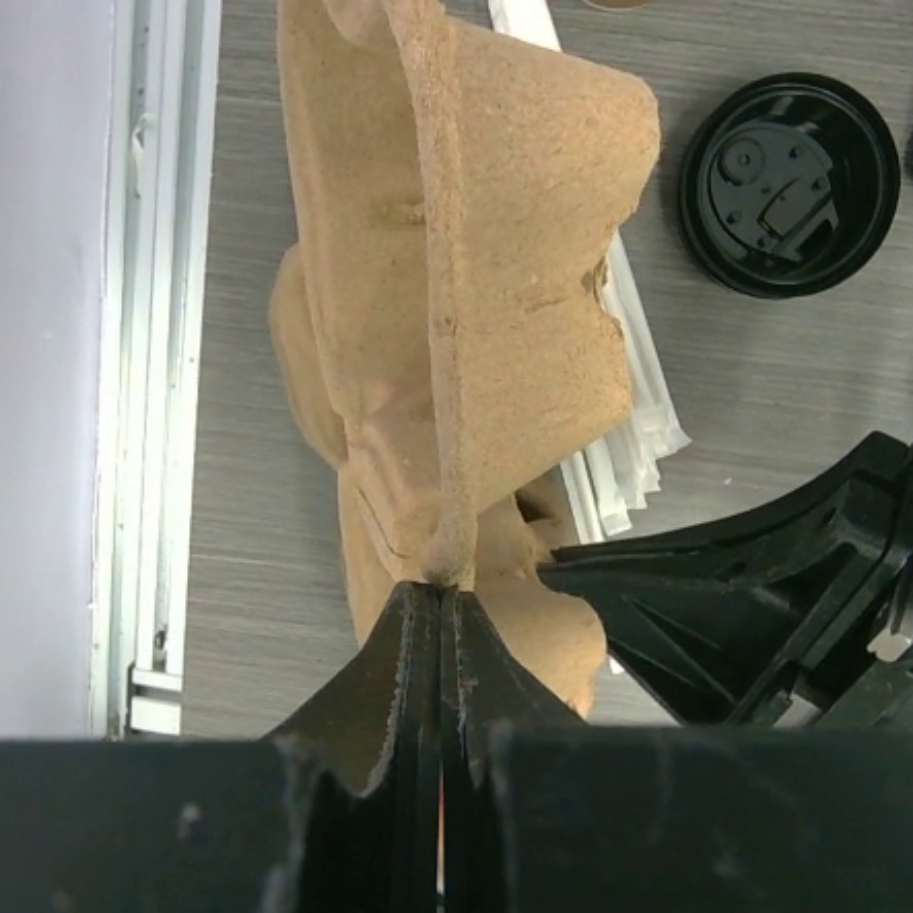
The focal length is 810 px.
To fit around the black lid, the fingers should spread 9.1 cm.
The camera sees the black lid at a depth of 35.0 cm.
